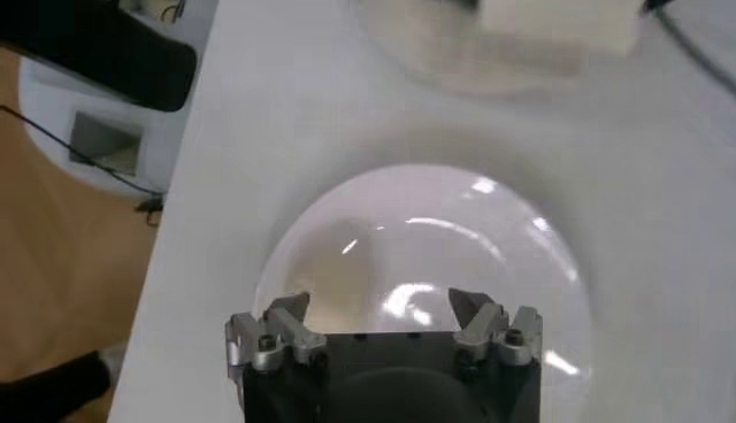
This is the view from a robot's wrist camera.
**Question:** Please tell me the depth of the spot at (x=436, y=137) as seen from the camera.
**Answer:** 38.3 centimeters

**Question:** Please tell me the depth of the spot at (x=628, y=315) as seen from the camera.
**Answer:** 37.1 centimeters

**Question:** Please tell me the depth of the spot at (x=193, y=81) as seen from the camera.
**Answer:** 91.3 centimeters

